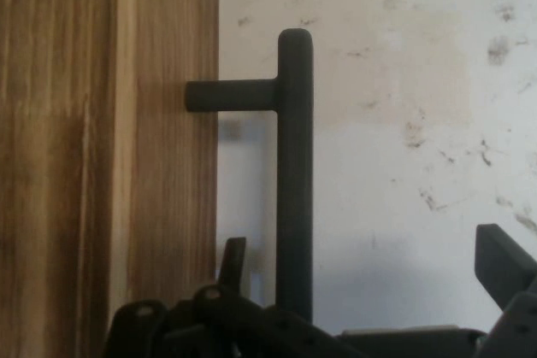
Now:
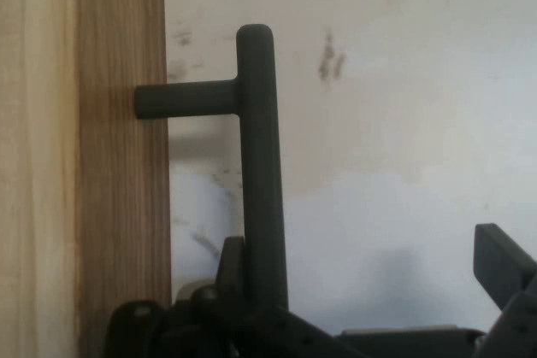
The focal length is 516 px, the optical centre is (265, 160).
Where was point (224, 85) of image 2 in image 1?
moved
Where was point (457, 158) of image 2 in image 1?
out of view
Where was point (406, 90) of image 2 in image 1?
out of view
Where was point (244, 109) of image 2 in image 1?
moved
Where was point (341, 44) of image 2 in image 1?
out of view
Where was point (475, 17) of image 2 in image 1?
out of view
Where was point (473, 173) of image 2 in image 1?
out of view
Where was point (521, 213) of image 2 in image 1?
out of view
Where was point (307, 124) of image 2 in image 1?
out of view
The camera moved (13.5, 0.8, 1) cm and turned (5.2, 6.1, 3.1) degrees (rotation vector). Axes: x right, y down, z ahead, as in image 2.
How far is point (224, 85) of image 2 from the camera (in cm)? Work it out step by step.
Same point in image 1: it moved, so can't triangulate
Estimated depth ≈ 19.1 cm
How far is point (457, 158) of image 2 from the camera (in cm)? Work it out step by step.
Same point in image 1: out of view, so can't triangulate
Estimated depth ≈ 25.6 cm
